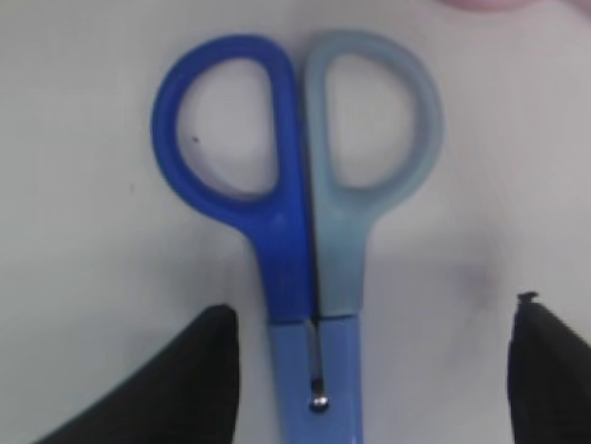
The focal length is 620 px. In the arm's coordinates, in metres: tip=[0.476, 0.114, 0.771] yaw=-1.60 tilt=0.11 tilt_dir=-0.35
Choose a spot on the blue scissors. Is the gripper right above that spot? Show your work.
Blue scissors: pixel (306, 244)
Where the gripper would land: (373, 325)
Error right in the image ≈ -0.014 m
Error up in the image ≈ 0.020 m
Image right, in the arm's axes = (cos(yaw), sin(yaw)) = (cos(-1.60), sin(-1.60)) = (-0.029, -1.000)
Image up, in the arm's axes = (-sin(yaw), cos(yaw)) = (1.000, -0.029)
Move = error right × image right + error up × image up = -0.014 × (-0.029, -1.000) + 0.020 × (1.000, -0.029) = (0.020, 0.013) m
New position = tip + move = (0.476, 0.114) + (0.020, 0.013) = (0.496, 0.127) m
Distance to move = √(0.020² + 0.013²) = 0.024 m
Lined up (within 0.02 m)? 0.024 ≥ 0.02, so no
